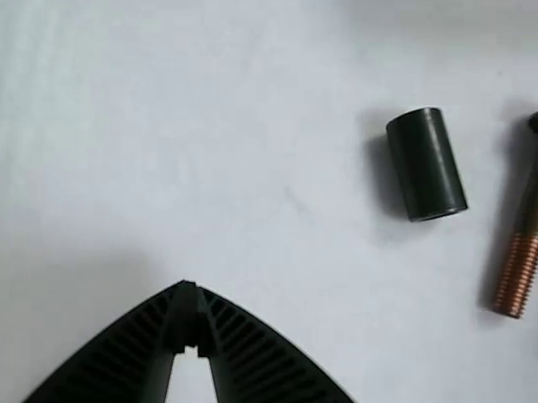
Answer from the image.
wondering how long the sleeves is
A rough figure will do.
0.04m
